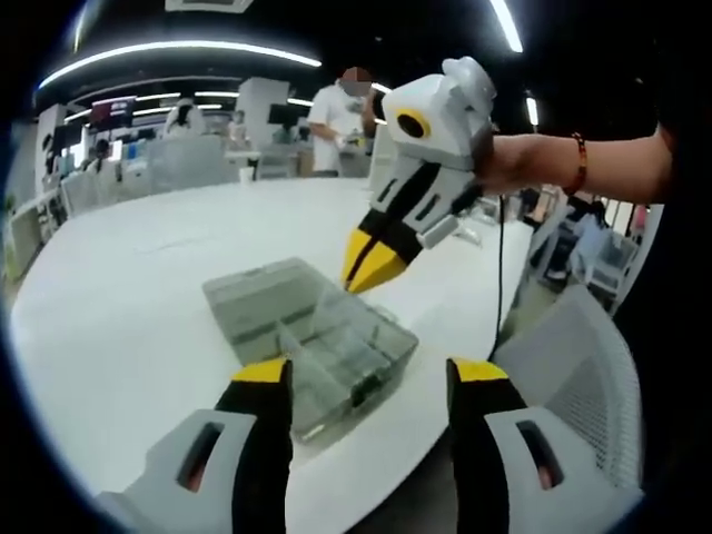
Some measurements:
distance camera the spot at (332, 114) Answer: about 142.3 centimetres
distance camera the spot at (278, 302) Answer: about 28.5 centimetres
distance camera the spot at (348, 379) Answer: about 18.4 centimetres
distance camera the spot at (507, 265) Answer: about 62.3 centimetres
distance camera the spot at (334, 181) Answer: about 131.8 centimetres
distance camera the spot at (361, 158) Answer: about 156.2 centimetres
